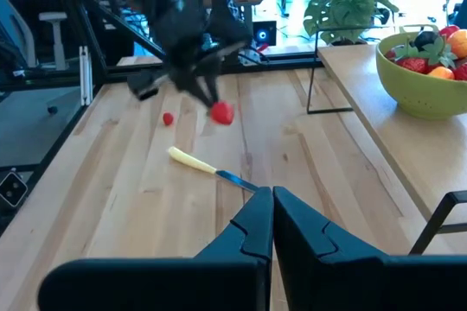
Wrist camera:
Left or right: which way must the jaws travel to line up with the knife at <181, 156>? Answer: It's left for the knife at <181, 156>.
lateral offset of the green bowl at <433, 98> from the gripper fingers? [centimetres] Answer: It's 17.8 centimetres right.
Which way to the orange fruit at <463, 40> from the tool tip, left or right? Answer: It's right for the orange fruit at <463, 40>.
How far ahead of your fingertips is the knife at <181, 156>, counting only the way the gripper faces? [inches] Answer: About 15.1 inches along the axis.
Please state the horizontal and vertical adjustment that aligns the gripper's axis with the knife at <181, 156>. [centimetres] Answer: It's 13.7 centimetres left and 12.8 centimetres down in the gripper's frame.
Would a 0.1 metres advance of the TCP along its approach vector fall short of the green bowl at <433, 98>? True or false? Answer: True
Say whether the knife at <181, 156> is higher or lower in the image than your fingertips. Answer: In the image, the knife at <181, 156> appears higher than the fingertips.
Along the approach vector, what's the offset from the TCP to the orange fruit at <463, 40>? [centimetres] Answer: I'd say 21.8 centimetres.
